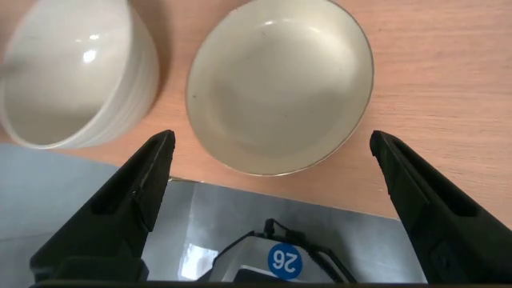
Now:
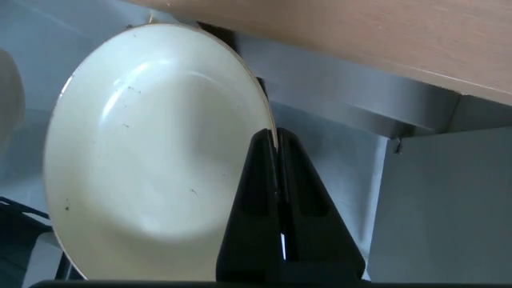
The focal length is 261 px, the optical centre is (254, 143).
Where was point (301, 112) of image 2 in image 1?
hidden
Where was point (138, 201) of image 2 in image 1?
out of view
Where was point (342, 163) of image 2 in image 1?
[382, 227]
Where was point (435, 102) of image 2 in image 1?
hidden
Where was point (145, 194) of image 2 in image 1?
out of view
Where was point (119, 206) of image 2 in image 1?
out of view
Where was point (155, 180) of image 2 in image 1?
out of view
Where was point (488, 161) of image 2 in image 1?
out of view
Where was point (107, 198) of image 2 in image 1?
out of view
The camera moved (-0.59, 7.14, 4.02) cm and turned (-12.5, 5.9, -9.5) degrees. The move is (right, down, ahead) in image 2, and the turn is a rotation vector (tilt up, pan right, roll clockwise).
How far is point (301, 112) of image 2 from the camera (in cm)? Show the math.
Same point in image 1: hidden, so can't triangulate
Depth ≈ 89.7 cm
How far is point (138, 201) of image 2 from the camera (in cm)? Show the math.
Same point in image 1: out of view, so can't triangulate
Depth ≈ 18.6 cm
